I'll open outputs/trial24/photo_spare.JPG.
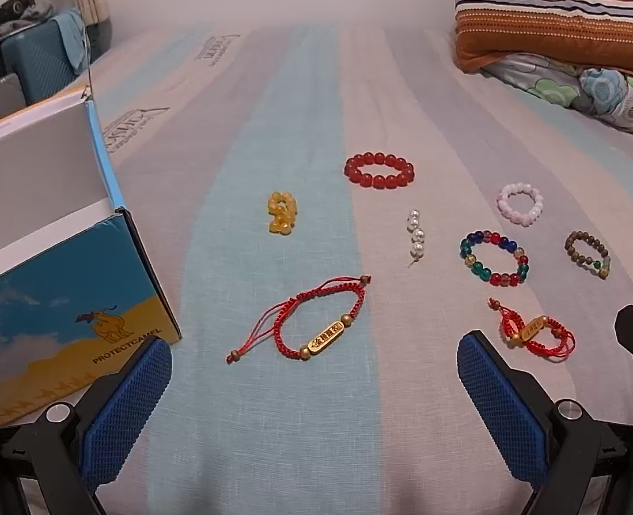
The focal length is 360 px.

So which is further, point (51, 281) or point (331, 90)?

Point (331, 90).

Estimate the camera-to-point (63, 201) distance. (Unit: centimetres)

31.7 cm.

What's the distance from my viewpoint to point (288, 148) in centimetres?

43.2 cm.

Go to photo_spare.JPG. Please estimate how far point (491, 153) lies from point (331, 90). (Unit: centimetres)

33.6 cm.

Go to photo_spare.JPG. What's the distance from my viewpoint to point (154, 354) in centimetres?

9.7 cm.

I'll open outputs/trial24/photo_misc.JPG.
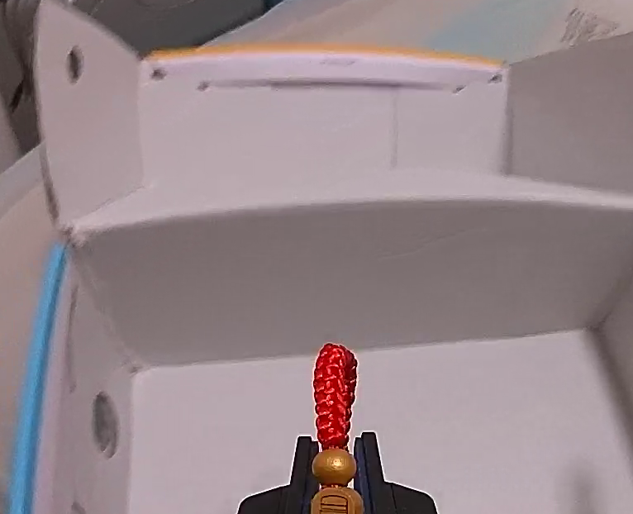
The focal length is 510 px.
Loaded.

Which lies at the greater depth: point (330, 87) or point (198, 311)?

Point (330, 87).

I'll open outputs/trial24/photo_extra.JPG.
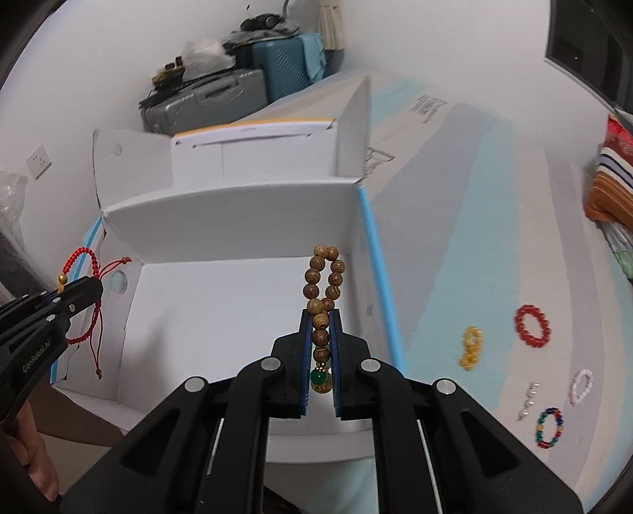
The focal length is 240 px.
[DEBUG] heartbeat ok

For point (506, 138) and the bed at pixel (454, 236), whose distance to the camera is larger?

Point (506, 138).

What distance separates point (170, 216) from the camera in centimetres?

24.5 cm.

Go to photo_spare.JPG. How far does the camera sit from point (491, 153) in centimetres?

44.1 cm.

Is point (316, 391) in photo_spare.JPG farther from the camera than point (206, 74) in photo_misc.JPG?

No.

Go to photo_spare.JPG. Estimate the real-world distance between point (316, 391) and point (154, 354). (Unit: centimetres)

13.4 cm.

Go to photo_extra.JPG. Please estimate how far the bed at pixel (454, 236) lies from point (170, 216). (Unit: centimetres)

41.3 cm.

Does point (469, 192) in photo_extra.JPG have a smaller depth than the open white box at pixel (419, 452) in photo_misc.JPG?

No.

